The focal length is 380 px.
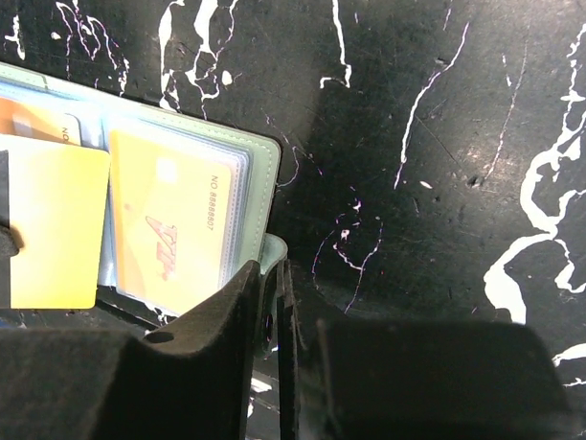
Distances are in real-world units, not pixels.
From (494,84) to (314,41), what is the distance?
0.184ft

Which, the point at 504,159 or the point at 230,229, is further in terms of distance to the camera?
the point at 230,229

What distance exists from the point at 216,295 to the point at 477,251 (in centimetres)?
9.6

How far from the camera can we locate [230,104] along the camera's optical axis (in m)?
0.14

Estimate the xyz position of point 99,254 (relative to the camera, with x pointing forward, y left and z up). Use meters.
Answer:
(0.175, 0.091, -0.016)

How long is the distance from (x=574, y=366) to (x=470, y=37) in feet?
0.44

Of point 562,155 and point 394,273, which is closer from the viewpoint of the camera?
point 562,155

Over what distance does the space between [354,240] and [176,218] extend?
0.243ft

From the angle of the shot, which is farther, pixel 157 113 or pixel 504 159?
pixel 157 113

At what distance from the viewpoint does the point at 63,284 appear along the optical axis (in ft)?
0.57

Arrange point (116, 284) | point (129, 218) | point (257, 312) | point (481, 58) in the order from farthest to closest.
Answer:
point (116, 284) → point (129, 218) → point (257, 312) → point (481, 58)

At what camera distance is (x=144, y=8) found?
13.0 centimetres

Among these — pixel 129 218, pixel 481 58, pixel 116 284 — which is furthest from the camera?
pixel 116 284

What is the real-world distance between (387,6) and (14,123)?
154 mm

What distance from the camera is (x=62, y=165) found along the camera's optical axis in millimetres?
153

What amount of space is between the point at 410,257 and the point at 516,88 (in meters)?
0.07

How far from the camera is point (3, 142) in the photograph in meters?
0.15

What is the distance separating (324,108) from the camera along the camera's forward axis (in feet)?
0.42

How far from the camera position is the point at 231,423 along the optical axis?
0.07 m

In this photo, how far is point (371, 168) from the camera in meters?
0.13

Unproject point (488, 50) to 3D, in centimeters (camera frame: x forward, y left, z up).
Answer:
(10.8, -5.6, 4.9)

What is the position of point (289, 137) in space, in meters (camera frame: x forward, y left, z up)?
(0.138, 0.001, 0.030)

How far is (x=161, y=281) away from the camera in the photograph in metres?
0.18
